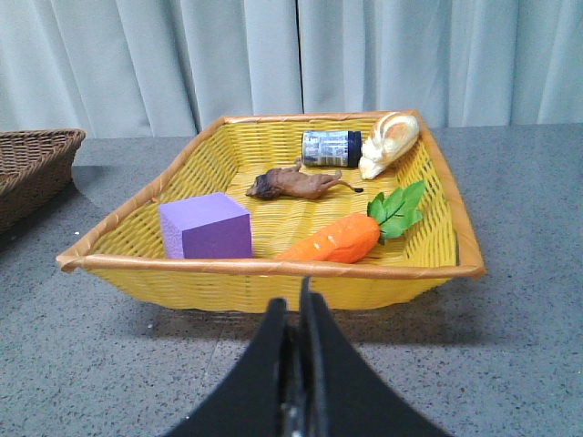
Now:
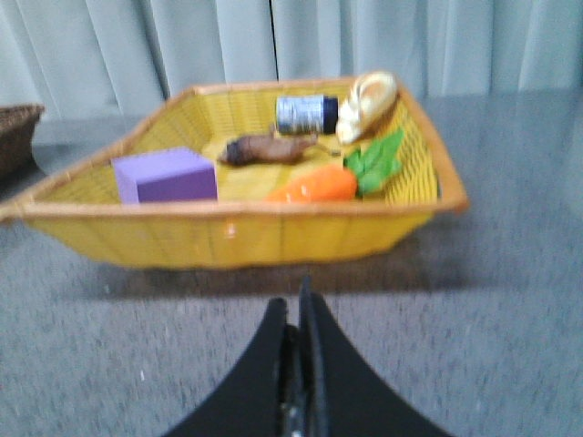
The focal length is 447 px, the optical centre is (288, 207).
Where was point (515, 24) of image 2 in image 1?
[537, 59]
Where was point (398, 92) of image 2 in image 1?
[420, 133]
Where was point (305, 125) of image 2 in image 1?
[329, 158]
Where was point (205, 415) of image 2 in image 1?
on the gripper
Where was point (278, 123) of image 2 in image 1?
[303, 156]
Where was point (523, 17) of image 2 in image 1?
[545, 53]
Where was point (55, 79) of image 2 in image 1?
[91, 99]
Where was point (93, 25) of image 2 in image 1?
[129, 51]
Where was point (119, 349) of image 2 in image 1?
[164, 388]
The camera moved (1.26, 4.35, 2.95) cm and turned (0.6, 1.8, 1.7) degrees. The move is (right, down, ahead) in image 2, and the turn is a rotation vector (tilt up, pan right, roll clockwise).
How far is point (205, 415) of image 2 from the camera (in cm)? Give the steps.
In image 1: it moves with the camera, so can't triangulate
Depth by eye ~ 6.7 cm
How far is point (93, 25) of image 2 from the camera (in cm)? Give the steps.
In image 1: (129, 51)
Lens distortion: small
Without the rotation = (129, 51) rotated by (-0.6, -1.8, -1.7) degrees = (109, 59)
Disparity in y = 59 - 25 = 34 px
Pixels from centre = 59 - 207 = -148 px
Depth = (focal length * move down - pixels from centre * move ahead) / disparity = (447 * 4.35 - (-148) * 2.95) / 34 = (1944.45 - (-436.6)) / 34 = 2381.05 / 34 = 70.0 cm
